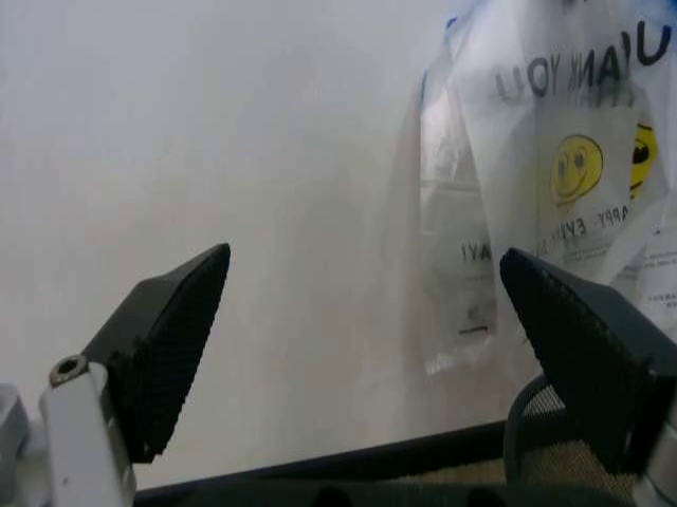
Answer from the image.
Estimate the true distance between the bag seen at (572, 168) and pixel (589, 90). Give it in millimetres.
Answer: 67
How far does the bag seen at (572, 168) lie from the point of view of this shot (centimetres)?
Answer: 40.3
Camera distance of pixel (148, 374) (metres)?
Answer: 0.078
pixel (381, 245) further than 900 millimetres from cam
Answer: No
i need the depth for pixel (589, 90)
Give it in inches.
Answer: 15.4
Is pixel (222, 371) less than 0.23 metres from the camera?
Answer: No
